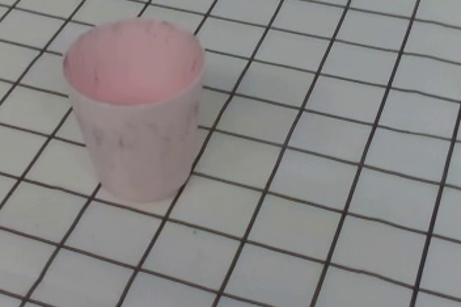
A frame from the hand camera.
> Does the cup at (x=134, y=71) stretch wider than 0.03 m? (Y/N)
Y.
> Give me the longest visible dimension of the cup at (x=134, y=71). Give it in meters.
0.11 m.
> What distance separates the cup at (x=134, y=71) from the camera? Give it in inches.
19 in.
